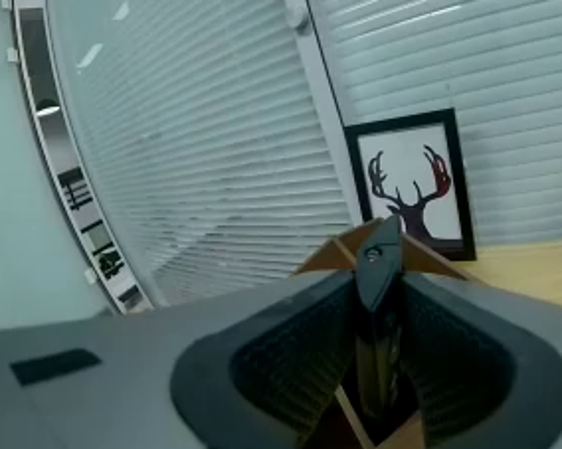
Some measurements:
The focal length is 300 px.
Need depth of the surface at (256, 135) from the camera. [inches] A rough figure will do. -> 21 inches
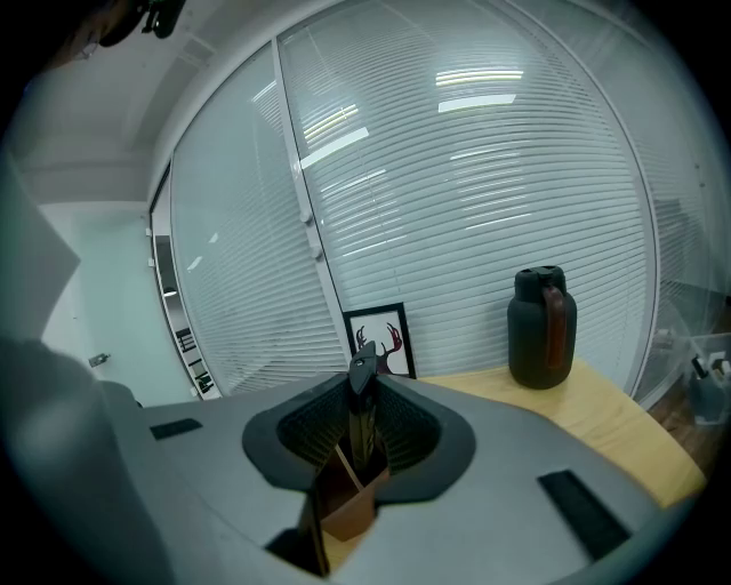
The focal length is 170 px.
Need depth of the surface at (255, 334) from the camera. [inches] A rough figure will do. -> 24 inches
